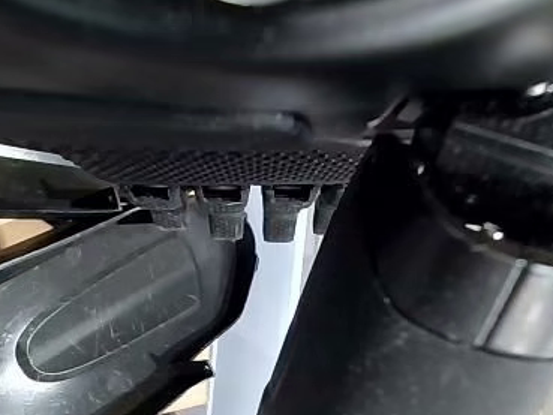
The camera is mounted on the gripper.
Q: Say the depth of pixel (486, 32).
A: From the lens, pixel (486, 32) is about 51 mm away.
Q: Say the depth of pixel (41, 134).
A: From the lens, pixel (41, 134) is about 65 mm away.
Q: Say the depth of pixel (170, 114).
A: From the lens, pixel (170, 114) is about 63 mm away.
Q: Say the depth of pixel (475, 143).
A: From the lens, pixel (475, 143) is about 60 mm away.
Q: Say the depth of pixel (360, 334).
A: From the lens, pixel (360, 334) is about 58 mm away.
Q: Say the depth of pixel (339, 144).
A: From the lens, pixel (339, 144) is about 72 mm away.
